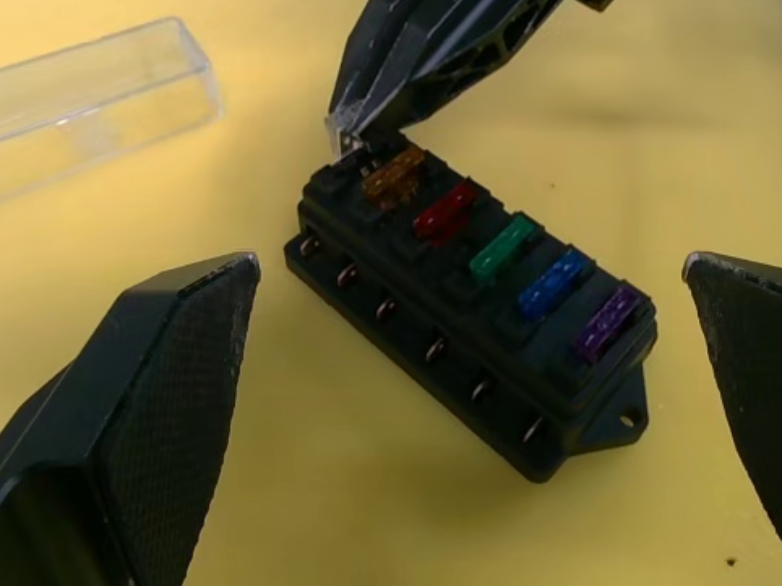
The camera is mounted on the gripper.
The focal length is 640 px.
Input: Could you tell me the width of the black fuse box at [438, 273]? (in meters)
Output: 0.050
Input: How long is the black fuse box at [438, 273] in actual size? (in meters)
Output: 0.105
